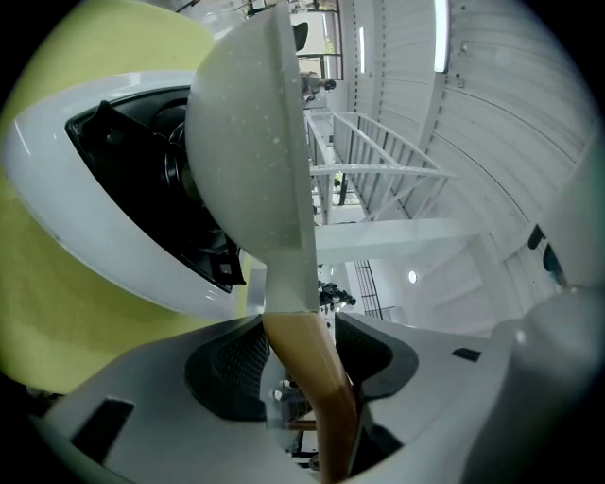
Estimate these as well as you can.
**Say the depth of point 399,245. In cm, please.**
~96.9 cm

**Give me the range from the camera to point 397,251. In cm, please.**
~104.4 cm

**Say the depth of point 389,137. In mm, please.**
~1217 mm

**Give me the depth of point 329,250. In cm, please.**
~98.8 cm

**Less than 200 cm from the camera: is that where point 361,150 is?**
yep

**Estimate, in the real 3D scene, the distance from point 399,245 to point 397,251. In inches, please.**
~4.0 in

